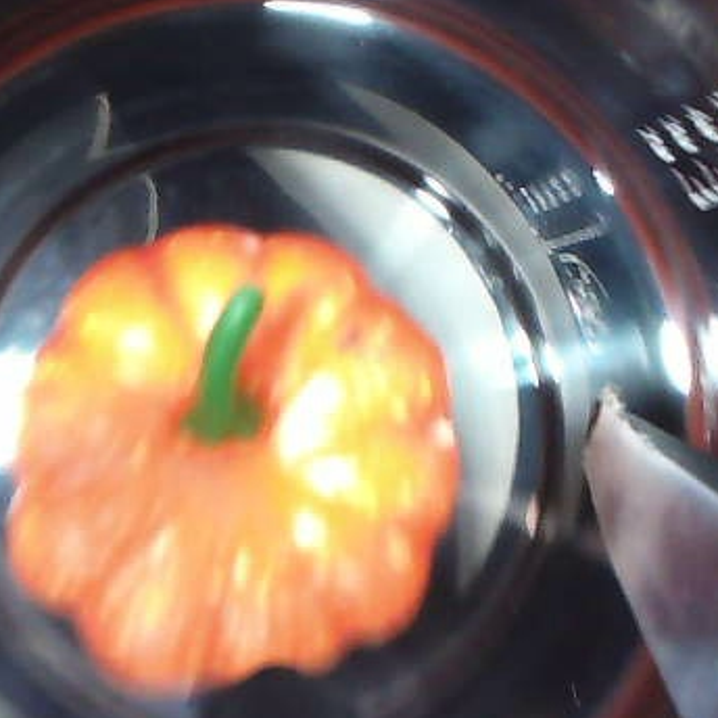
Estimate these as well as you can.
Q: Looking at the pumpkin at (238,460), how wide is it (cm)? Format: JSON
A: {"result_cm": 6.9}
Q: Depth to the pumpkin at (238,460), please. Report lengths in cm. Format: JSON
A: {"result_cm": 14.8}
